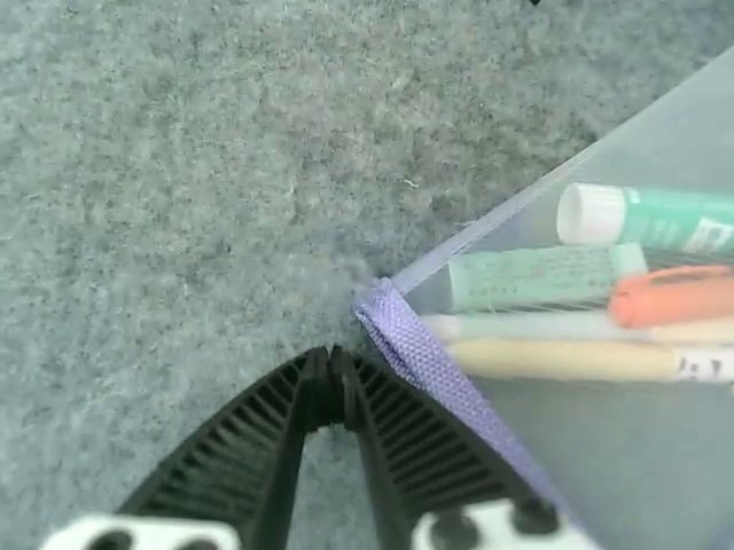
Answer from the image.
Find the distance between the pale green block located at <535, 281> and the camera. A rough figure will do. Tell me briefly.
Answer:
Somewhere near 15 centimetres.
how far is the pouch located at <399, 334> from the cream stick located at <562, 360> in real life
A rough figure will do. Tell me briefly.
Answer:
Around 5 centimetres.
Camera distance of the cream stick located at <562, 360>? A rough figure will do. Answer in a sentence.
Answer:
That's 15 centimetres.
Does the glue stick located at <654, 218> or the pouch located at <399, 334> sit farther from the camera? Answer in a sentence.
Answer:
The more distant is the glue stick.
